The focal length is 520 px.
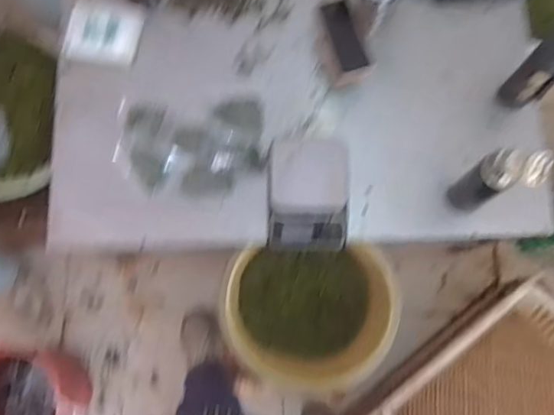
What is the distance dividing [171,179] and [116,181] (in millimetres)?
111

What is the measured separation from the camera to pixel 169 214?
105.9 cm

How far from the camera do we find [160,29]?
1.135 m

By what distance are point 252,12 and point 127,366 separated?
100.4 centimetres

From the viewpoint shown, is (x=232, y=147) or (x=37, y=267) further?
(x=37, y=267)

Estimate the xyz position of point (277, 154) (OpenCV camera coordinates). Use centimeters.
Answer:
(0.1, -10.7, 103.0)

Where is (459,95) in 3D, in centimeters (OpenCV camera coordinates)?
(38.2, -23.4, 109.1)

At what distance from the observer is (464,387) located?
1273 millimetres

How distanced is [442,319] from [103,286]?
0.982 m

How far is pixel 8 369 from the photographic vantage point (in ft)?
4.508

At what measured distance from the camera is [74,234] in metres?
1.029

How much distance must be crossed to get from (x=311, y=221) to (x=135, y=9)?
2.007 feet

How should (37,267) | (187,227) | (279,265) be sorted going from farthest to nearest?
(37,267)
(279,265)
(187,227)

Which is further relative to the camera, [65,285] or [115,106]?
[65,285]

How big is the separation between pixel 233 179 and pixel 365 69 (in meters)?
0.342

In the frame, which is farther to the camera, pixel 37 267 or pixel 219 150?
pixel 37 267

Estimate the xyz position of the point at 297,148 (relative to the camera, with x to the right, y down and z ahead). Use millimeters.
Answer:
(39, -115, 1010)

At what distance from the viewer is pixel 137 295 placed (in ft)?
4.898

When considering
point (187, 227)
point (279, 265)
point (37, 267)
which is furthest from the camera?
point (37, 267)

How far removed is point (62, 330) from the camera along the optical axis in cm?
150.4

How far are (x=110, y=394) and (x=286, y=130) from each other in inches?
35.95

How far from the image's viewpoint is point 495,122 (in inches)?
42.76

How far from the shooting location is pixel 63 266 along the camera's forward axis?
1.508 metres
